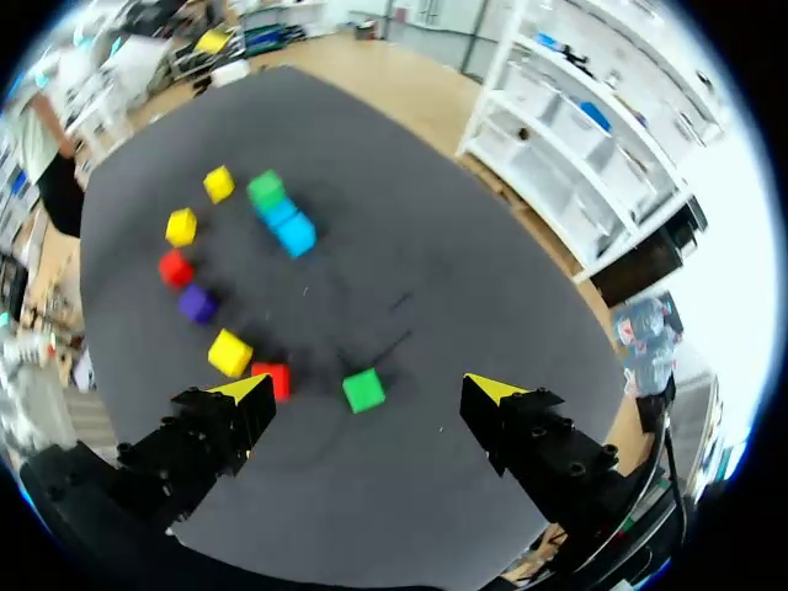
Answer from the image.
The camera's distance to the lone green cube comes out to nine inches.
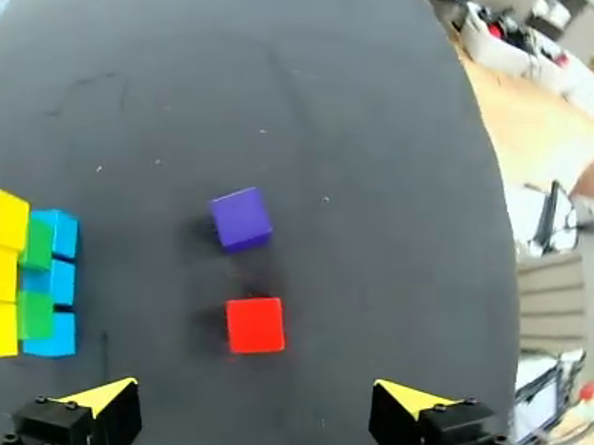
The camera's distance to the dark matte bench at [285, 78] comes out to nine inches.
